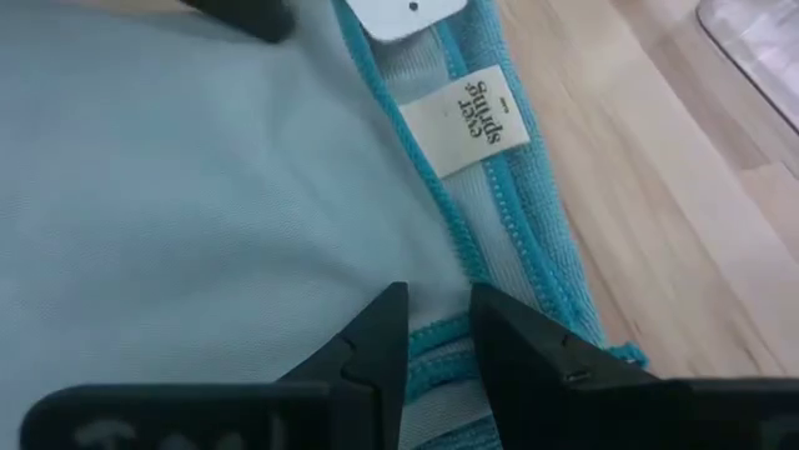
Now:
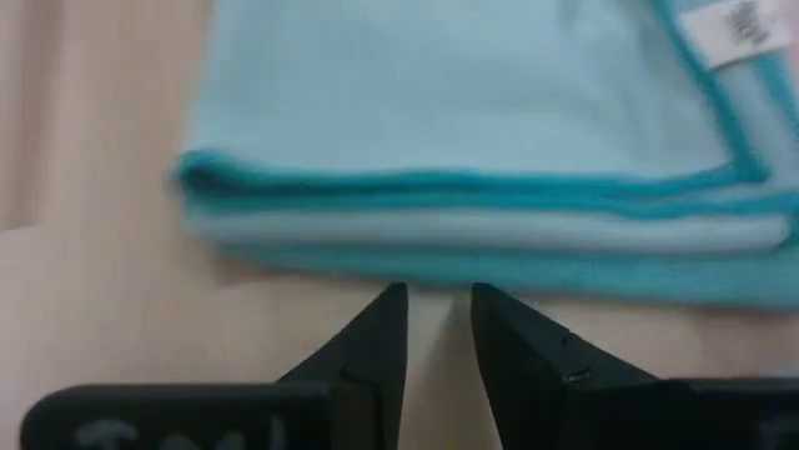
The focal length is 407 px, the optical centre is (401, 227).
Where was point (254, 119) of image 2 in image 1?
out of view
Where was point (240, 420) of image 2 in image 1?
on the gripper
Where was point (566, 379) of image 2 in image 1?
on the gripper
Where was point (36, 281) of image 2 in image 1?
out of view
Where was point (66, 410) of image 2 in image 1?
on the gripper
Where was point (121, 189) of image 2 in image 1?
out of view
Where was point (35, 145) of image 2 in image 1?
out of view
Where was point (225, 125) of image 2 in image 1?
out of view
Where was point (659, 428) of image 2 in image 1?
on the gripper
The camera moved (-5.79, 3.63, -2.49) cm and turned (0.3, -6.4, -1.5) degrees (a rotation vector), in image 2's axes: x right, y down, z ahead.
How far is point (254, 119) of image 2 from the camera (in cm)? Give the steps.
In image 1: out of view, so can't triangulate
Estimated depth ≈ 11.9 cm
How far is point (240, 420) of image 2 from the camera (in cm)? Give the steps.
In image 1: it moves with the camera, so can't triangulate
Estimated depth ≈ 3.5 cm
